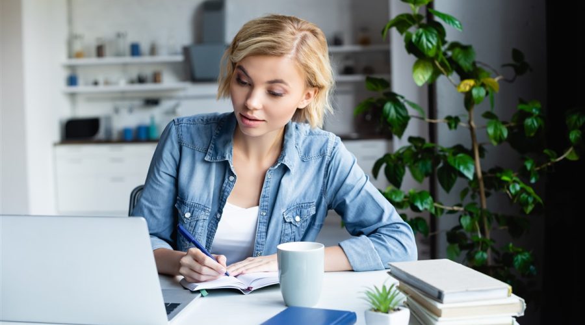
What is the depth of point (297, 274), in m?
0.905
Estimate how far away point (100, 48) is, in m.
5.996
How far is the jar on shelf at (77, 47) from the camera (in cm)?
610.5
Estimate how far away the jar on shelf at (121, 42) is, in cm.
606.6
